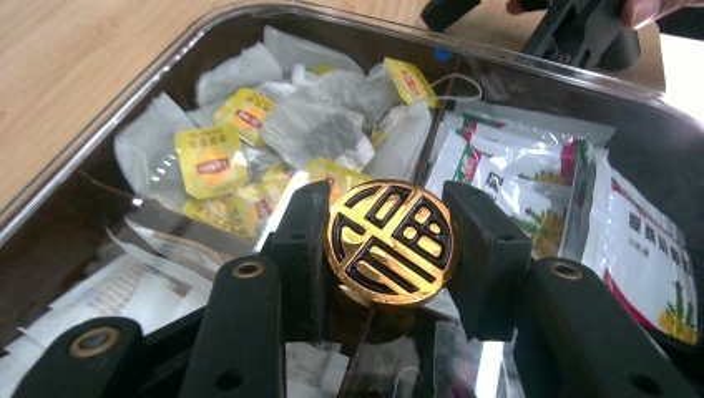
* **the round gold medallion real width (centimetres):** 3.2
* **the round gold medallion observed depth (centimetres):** 9.1
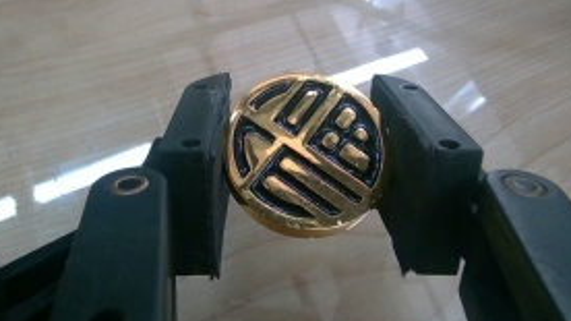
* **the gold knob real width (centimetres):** 3.2
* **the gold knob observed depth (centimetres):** 9.1
